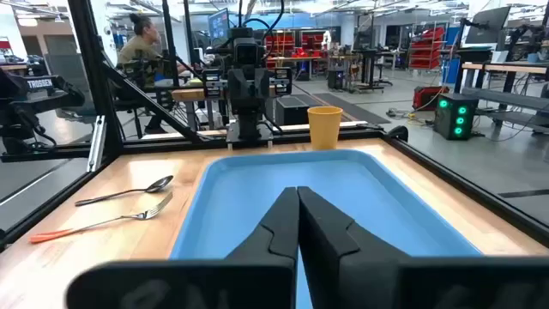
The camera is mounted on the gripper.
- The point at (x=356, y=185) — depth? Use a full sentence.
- From where the picture was taken, the point at (x=356, y=185) is about 51.8 centimetres away.
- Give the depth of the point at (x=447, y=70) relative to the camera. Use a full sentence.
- Along the camera's viewing axis, the point at (x=447, y=70) is 403.5 centimetres out.
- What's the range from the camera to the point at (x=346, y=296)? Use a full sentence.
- The point at (x=346, y=296) lies at roughly 6.0 centimetres from the camera.
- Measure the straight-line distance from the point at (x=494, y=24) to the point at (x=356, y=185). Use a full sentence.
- The direct distance between the point at (x=494, y=24) and the point at (x=356, y=185) works out to 323.8 centimetres.
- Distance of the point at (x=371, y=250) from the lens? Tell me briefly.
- The point at (x=371, y=250) sits 6.1 centimetres from the camera.
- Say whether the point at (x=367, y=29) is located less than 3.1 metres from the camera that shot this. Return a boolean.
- false
